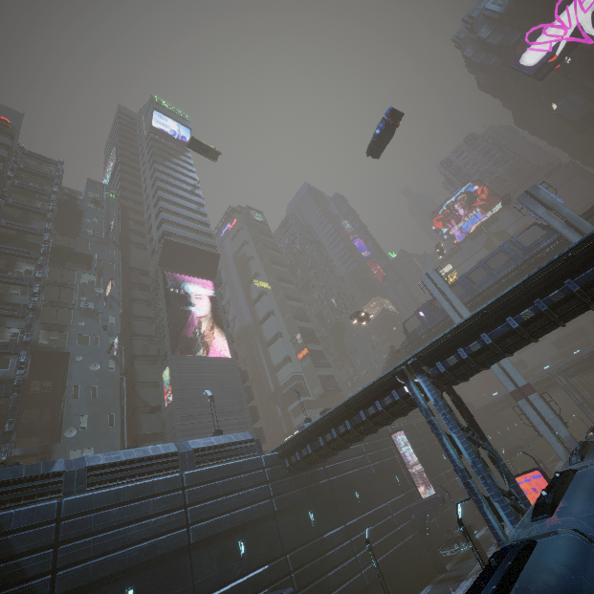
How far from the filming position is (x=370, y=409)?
18852 millimetres

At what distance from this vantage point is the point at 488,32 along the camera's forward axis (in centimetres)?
7232

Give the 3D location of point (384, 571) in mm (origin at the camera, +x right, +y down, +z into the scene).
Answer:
(6472, 20425, 23023)

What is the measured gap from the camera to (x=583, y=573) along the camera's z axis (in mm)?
7328

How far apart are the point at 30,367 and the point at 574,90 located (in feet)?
363

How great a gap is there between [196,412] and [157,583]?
19.2m

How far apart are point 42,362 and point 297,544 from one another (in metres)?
29.6

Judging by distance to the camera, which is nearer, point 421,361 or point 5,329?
point 421,361

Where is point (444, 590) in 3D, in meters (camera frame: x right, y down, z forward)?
(10.65, 21.23, 22.40)

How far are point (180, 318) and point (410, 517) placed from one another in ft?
165

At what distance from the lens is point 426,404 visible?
653 inches

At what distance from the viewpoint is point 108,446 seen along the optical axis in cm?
2820

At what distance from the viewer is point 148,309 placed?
139ft

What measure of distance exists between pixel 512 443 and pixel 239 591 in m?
56.9

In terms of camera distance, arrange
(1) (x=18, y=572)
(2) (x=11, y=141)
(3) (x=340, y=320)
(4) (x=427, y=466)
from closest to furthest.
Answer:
(1) (x=18, y=572) → (4) (x=427, y=466) → (2) (x=11, y=141) → (3) (x=340, y=320)

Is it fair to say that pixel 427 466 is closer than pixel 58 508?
No

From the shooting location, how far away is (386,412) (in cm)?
1826

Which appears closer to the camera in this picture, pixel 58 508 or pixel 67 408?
pixel 58 508

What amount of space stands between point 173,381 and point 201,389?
11.0 feet

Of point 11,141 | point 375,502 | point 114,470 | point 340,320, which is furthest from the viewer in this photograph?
point 340,320

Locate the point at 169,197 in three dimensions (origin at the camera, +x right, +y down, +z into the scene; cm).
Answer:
(-2195, -1717, 5255)

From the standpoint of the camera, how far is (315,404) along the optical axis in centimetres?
6094

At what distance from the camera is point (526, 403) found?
31.9 metres
